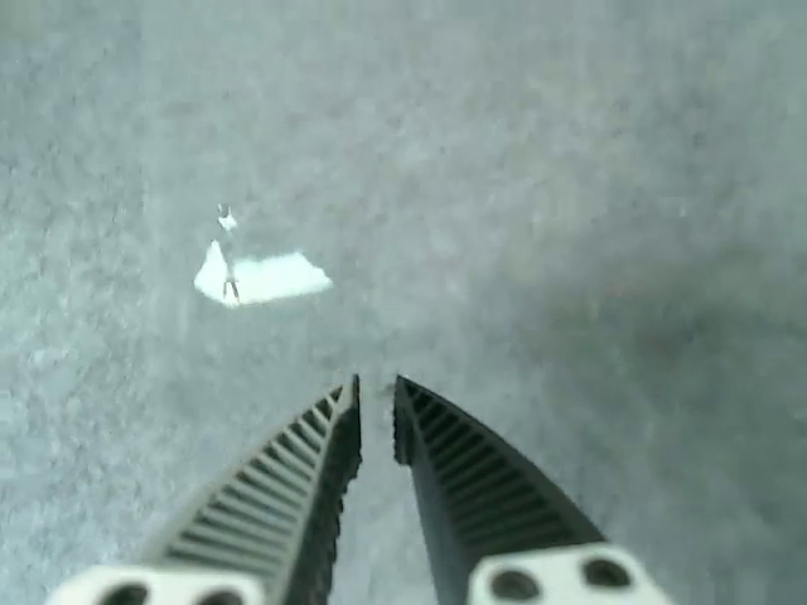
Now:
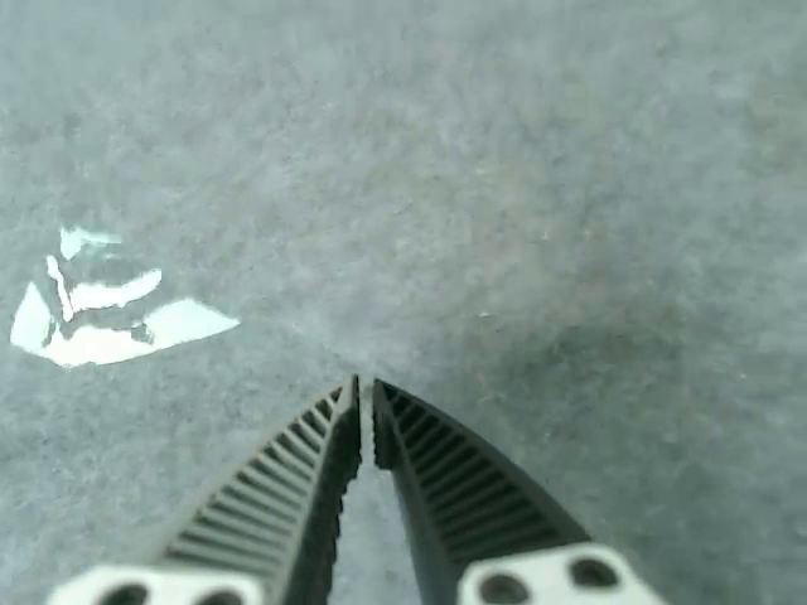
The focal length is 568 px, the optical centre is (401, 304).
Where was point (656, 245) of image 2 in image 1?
[792, 236]
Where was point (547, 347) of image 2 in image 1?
[679, 329]
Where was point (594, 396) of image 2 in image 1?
[722, 377]
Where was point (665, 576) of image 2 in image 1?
[778, 539]
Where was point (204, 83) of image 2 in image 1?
[349, 64]
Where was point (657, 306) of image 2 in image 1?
[790, 296]
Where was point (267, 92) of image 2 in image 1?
[409, 74]
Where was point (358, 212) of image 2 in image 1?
[496, 193]
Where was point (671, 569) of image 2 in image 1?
[784, 533]
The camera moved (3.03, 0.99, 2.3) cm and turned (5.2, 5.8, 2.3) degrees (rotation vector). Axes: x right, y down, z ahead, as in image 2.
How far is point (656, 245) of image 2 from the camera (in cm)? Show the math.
In image 1: (792, 236)
Lens distortion: small
With the camera's turn undone = (792, 236) rotated by (-5.2, -5.8, -2.3) degrees = (708, 277)
Parallax in x = 708 - 656 = 52 px
Pixels from centre = 708 - 401 = 307 px
Depth = (focal length * move right - pixels from centre * move ahead) / parallax = (568 * 3.03 - 307 * 2.3) / 52 = (1721.04 - 706.1) / 52 = 1014.94 / 52 = 19.5 cm
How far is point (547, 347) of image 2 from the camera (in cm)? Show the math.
In image 1: (679, 329)
Lens distortion: small
With the camera's turn undone = (679, 329) rotated by (-5.2, -5.8, -2.3) degrees = (614, 369)
Parallax in x = 614 - 547 = 67 px
Pixels from centre = 614 - 401 = 213 px
Depth = (focal length * move right - pixels from centre * move ahead) / parallax = (568 * 3.03 - 213 * 2.3) / 67 = (1721.04 - 489.9) / 67 = 1231.14 / 67 = 18.4 cm
